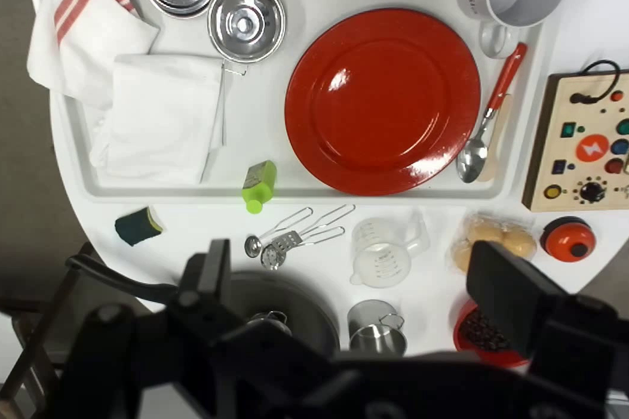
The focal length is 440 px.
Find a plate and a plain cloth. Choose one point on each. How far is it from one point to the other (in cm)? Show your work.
Plate: pixel (383, 103), depth: about 59.6 cm
Plain cloth: pixel (162, 117), depth: about 60.6 cm
Offset in the image plane: about 30.2 cm
Depth offset = 60.6 - 59.6 = 1.0 cm
Distance = sqrt(offset in the image plane^2 + depth offset^2) = sqrt(30.2^2 + 1.0^2) = 30.2 cm
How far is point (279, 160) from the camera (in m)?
0.666
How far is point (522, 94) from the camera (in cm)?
56.6
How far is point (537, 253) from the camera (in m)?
0.694
